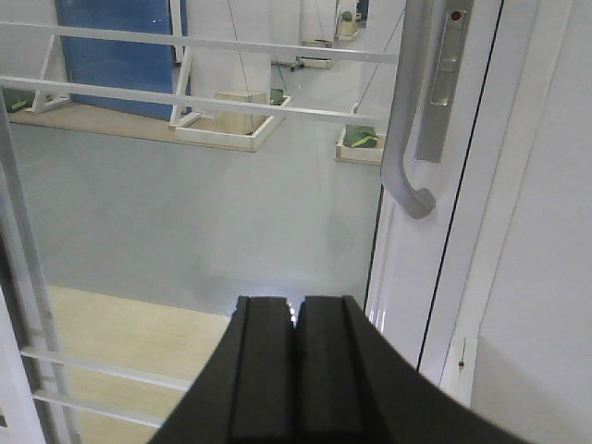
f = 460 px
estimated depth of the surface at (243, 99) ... 0.529 m
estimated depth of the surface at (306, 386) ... 0.084 m
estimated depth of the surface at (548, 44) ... 0.435 m
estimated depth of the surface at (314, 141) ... 0.534 m
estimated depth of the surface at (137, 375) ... 0.821 m
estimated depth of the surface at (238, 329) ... 0.099 m
